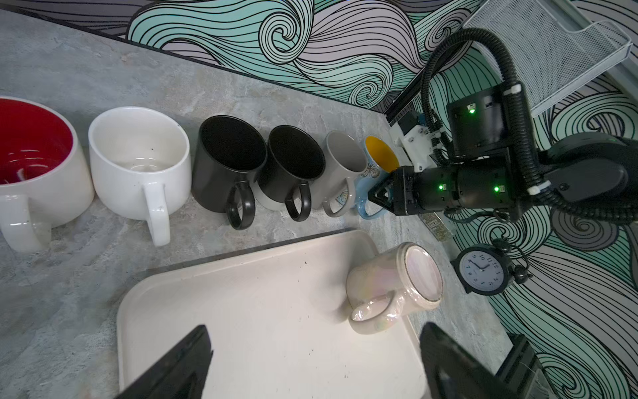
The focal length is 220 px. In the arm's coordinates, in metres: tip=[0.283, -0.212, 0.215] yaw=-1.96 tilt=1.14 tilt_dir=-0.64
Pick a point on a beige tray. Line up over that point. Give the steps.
Beige tray: pixel (269, 301)
Going straight down, the gripper lands at: (220, 360)
Gap right in the image ≈ 0.048 m
Gap up in the image ≈ 0.062 m
Image right, in the arm's axes = (cos(yaw), sin(yaw)) = (cos(-1.96), sin(-1.96)) = (-0.379, -0.925)
Image up, in the arm's axes = (-sin(yaw), cos(yaw)) = (0.925, -0.379)
Move = gap right · image right + gap up · image up = 0.048 · (-0.379, -0.925) + 0.062 · (0.925, -0.379) = (0.039, -0.068) m
Goal = tip + move = (0.283, -0.212) + (0.039, -0.068) = (0.322, -0.280) m
Length of the move = √(0.039² + (-0.068)²) = 0.078 m
Lined up already (within 0.02 m)? 0.078 ≥ 0.02, so no
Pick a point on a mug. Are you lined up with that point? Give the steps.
Mug: pixel (138, 143)
Going straight down, the gripper lands at: (220, 360)
Gap right in the image ≈ -0.145 m
Gap up in the image ≈ 0.197 m
Image right, in the arm's axes = (cos(yaw), sin(yaw)) = (cos(-1.96), sin(-1.96)) = (-0.379, -0.925)
Image up, in the arm's axes = (-sin(yaw), cos(yaw)) = (0.925, -0.379)
Move = gap right · image right + gap up · image up = -0.145 · (-0.379, -0.925) + 0.197 · (0.925, -0.379) = (0.237, 0.059) m
Goal = tip + move = (0.283, -0.212) + (0.237, 0.059) = (0.520, -0.153) m
Length of the move = √(0.237² + 0.059²) = 0.244 m
Lined up (within 0.02 m)? 0.244 ≥ 0.02, so no
